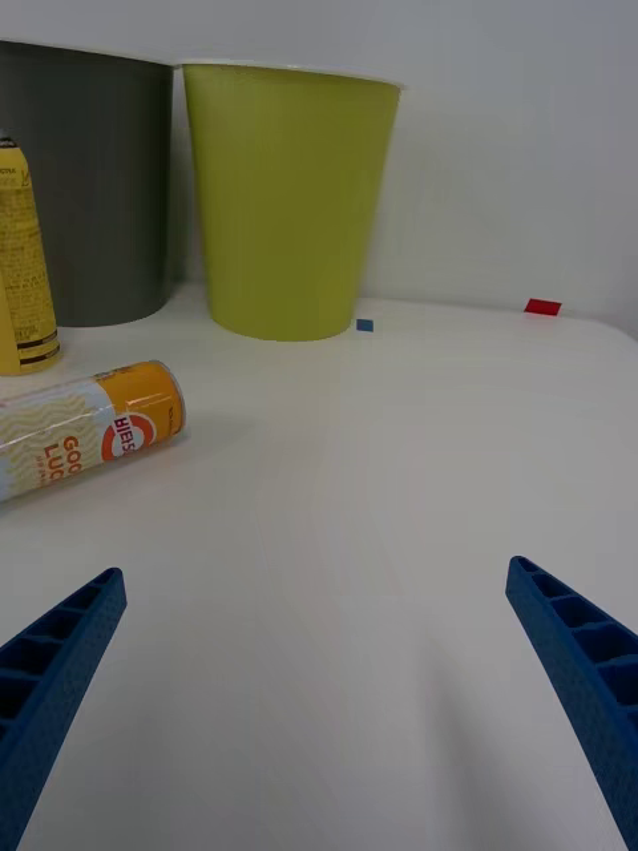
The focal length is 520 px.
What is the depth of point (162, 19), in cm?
51.7
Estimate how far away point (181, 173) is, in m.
0.585
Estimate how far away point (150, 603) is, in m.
0.240
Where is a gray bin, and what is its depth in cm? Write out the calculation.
Position in the image: (87, 186)
Endpoints: (87, 52), (87, 326)
Size in pixels = 326 − 52 = 274 px
Actual size ≈ 22.5 cm
Distance = focal length × actual size ÷ size in pixels = 520 × 22.5 ÷ 274 = 42.7 cm
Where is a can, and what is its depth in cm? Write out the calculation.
Position in the image: (83, 428)
Endpoints: (67, 381), (97, 466)
Size in pixels = √((97 − 67)² + (466 − 381)²) = 90 px
Actual size ≈ 5.2 cm
Distance = focal length × actual size ÷ size in pixels = 520 × 5.2 ÷ 90 = 30.0 cm
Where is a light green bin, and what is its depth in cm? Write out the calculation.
Position in the image: (290, 200)
Endpoints: (270, 339), (292, 71)
Size in pixels = √((292 − 270)² + (339 − 71)²) = 269 px
Actual size ≈ 22.4 cm
Distance = focal length × actual size ÷ size in pixels = 520 × 22.4 ÷ 269 = 43.3 cm
